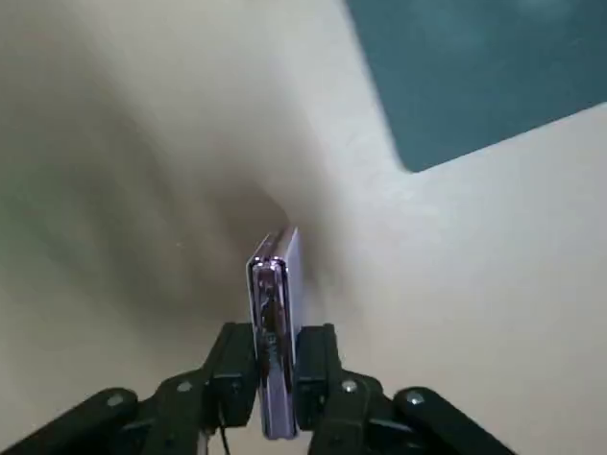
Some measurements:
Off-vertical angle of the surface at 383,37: 89°
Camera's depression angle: 79°
